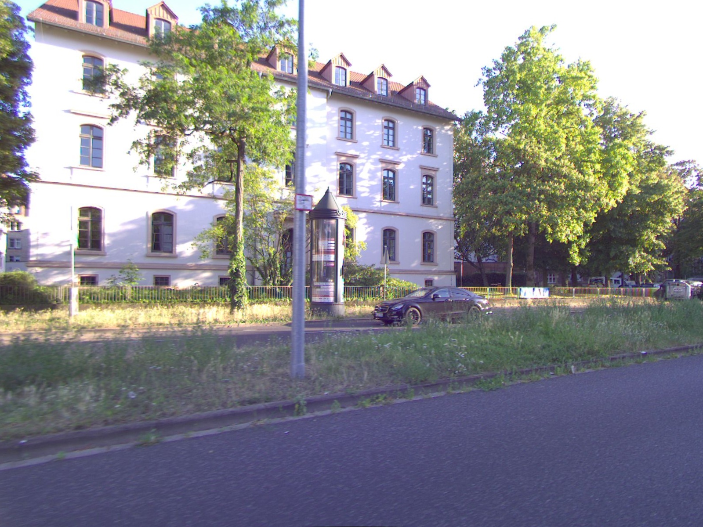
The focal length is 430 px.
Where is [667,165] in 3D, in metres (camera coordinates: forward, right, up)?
(56.92, 41.91, 12.49)

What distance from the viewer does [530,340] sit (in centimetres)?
741

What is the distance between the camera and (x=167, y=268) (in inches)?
949

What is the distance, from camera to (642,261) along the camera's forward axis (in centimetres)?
3328

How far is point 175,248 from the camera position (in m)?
24.4

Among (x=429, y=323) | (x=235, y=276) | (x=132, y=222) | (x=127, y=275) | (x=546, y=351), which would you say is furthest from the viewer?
(x=132, y=222)

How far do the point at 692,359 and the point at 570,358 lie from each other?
2.75 meters

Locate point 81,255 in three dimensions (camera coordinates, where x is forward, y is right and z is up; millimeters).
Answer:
(22321, -13807, 406)

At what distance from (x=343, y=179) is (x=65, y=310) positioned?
1849 cm

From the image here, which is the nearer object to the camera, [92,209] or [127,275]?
[127,275]

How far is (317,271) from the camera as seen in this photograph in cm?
1869

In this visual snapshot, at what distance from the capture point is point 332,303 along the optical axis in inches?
724

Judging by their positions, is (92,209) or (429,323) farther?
(92,209)

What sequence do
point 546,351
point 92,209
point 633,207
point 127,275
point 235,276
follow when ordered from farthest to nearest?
point 633,207 > point 92,209 > point 127,275 > point 235,276 > point 546,351

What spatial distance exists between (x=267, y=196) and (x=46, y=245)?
11.1m

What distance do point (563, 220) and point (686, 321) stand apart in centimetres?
1497

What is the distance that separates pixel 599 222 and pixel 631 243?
309 centimetres

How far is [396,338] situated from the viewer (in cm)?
758

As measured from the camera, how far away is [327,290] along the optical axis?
18.4 meters

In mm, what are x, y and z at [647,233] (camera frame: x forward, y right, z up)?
(33068, 22802, 2198)

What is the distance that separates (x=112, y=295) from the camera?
1933 centimetres

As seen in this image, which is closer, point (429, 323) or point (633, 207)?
point (429, 323)

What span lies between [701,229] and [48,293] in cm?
4785
